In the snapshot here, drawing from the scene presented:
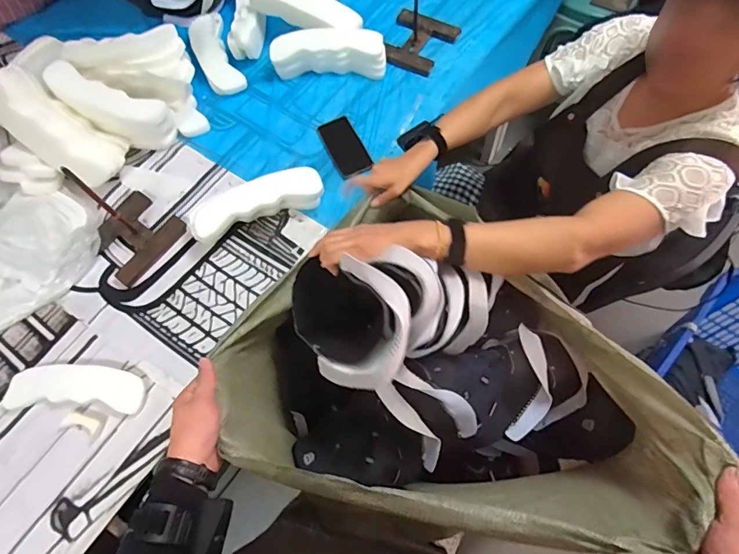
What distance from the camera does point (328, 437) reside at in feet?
2.332

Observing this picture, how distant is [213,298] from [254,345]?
8.84 inches

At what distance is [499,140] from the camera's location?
5.972 ft

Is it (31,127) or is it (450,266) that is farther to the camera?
(31,127)

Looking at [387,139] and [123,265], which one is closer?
[123,265]

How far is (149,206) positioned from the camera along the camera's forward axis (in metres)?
0.986

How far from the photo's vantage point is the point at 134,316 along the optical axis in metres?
0.910

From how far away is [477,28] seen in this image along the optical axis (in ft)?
3.802

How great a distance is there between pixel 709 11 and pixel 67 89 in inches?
45.60

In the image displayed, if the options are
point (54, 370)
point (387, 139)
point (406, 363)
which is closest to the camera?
point (406, 363)

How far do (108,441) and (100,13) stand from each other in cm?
128.4

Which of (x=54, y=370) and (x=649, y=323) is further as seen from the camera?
(x=649, y=323)

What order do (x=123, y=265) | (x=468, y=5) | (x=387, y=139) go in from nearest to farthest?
1. (x=123, y=265)
2. (x=387, y=139)
3. (x=468, y=5)

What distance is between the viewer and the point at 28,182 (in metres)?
0.933

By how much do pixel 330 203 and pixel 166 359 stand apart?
1.463 ft

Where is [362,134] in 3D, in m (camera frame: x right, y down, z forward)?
(-0.015, -0.330, 1.051)

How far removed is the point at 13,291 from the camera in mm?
895

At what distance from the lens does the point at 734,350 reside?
1397 mm

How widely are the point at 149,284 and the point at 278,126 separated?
0.463 meters

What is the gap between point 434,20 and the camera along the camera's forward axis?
113.3 centimetres

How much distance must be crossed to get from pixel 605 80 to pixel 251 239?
0.740 m

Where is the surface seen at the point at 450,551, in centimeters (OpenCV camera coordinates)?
(23.8, 80.1, 132.3)

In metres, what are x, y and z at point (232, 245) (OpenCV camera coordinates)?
(-0.284, -0.066, 0.944)
